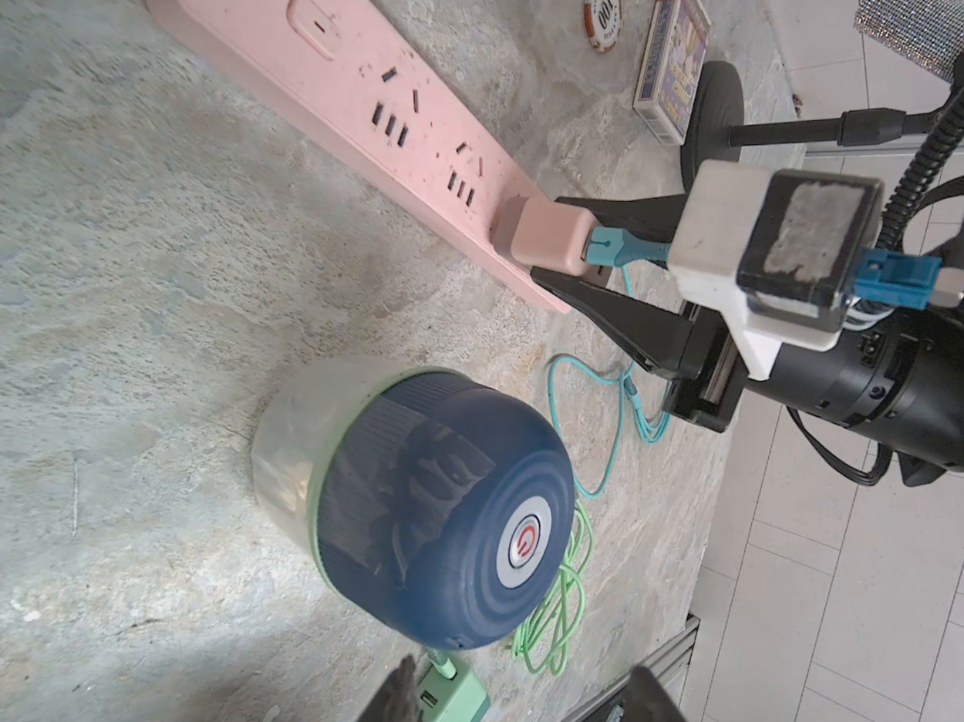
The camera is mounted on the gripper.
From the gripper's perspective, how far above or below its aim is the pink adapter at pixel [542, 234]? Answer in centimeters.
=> up 3.8
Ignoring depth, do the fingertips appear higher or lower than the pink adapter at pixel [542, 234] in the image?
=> lower
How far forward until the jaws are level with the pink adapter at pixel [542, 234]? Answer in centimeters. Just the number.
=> 19.5
